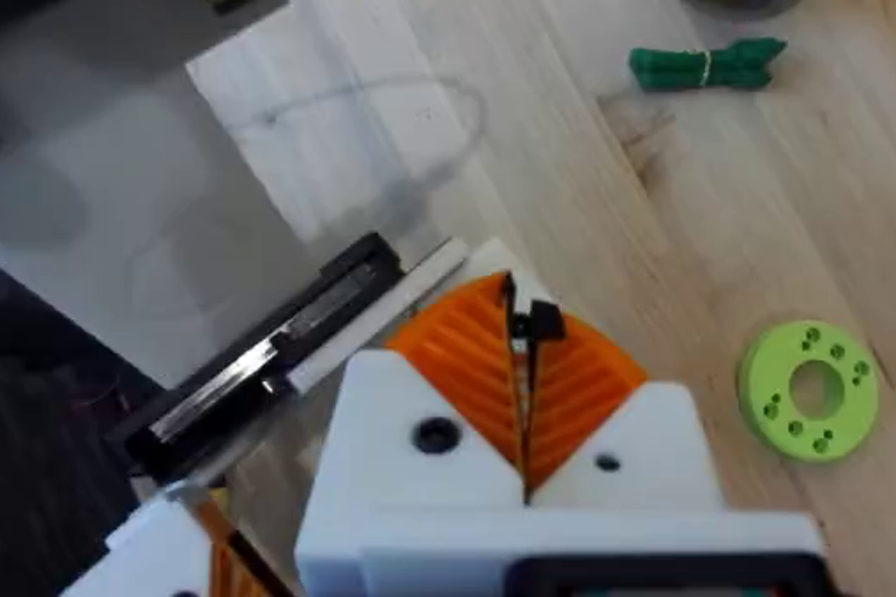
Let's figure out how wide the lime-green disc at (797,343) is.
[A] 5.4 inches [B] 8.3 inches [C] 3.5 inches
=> [C]
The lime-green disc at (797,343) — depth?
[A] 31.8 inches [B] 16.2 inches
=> [B]
